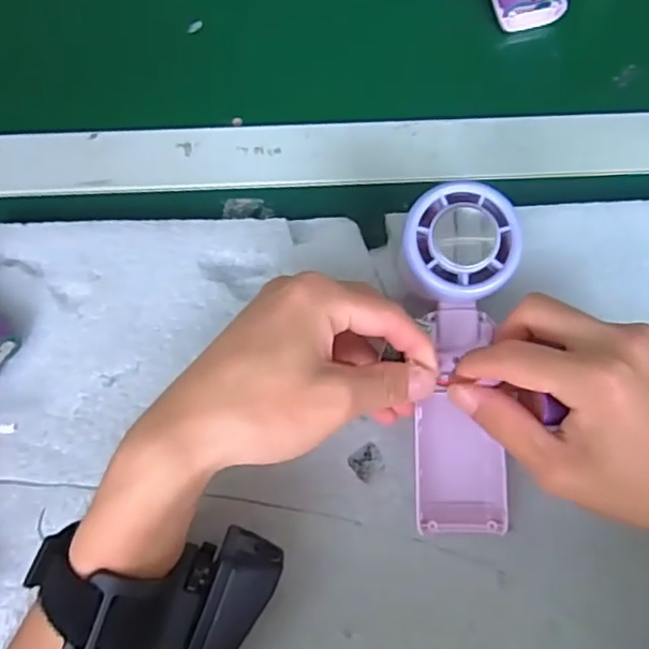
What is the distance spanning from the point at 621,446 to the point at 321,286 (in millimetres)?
138

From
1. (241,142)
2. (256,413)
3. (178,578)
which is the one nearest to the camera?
(256,413)

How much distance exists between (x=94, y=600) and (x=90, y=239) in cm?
19.5

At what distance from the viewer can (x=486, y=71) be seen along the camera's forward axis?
822mm

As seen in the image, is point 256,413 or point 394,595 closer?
point 256,413

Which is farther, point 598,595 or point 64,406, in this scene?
point 64,406

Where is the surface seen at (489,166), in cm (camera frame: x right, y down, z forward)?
(9.7, -9.3, 36.1)

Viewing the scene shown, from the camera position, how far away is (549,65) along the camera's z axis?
2.629 ft

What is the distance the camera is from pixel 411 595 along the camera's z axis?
30.9cm

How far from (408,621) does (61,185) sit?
0.310 m

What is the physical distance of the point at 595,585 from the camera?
0.303 metres

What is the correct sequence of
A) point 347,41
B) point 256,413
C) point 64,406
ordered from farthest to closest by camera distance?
point 347,41 > point 64,406 > point 256,413

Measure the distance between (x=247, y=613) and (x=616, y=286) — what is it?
0.246 m

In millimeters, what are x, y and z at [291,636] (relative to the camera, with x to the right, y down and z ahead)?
(-15, 148, 305)

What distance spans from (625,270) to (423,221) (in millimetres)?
126

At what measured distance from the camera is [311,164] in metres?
0.376

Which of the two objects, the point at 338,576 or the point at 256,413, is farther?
the point at 338,576

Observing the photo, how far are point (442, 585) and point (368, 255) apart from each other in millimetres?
172

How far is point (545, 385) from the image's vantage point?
261 mm

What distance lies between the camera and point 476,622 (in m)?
0.301

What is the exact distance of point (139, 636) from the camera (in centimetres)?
25.2

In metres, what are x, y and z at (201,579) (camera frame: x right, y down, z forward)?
(-0.052, 0.107, 0.272)

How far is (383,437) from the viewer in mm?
329
